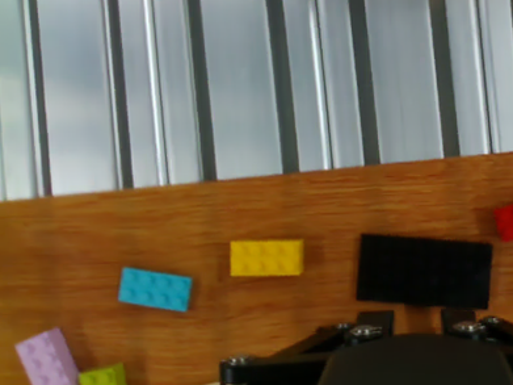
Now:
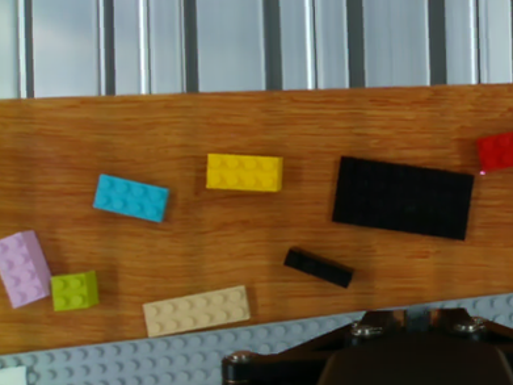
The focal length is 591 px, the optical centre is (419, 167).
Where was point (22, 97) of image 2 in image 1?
[41, 196]
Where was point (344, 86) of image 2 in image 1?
[359, 163]
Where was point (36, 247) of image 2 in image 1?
[62, 345]
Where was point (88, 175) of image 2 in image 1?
[111, 268]
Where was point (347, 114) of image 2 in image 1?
[364, 192]
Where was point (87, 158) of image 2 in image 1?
[109, 252]
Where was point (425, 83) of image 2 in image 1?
[439, 154]
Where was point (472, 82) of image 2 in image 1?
[485, 150]
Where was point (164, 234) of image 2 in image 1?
[190, 322]
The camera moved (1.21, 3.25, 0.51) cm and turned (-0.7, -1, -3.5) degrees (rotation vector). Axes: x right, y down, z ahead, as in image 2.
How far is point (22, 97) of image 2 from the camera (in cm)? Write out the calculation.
Same point in image 1: (41, 196)
Lens distortion: small
Without the rotation = (41, 196) rotated by (0.7, 1, 3.5) degrees = (55, 166)
Disparity in y = 166 - 97 = 69 px
Pixels from centre = 166 - 167 = -1 px
Depth = (focal length × move down - pixels from centre × move ahead) / disparity = (591 × 3.25 - (-1) × 0.51) / 69 = (1920.75 - (-0.51)) / 69 = 1921.26 / 69 = 27.8 cm
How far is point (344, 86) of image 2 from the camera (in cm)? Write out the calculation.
Same point in image 1: (359, 163)
Lens distortion: small
Without the rotation = (359, 163) rotated by (0.7, 1, 3.5) degrees = (370, 152)
Disparity in y = 152 - 86 = 66 px
Pixels from centre = 152 - 167 = -15 px
Depth = (focal length × move down - pixels from centre × move ahead) / disparity = (591 × 3.25 - (-15) × 0.51) / 66 = (1920.75 - (-7.65)) / 66 = 1928.4 / 66 = 29.2 cm
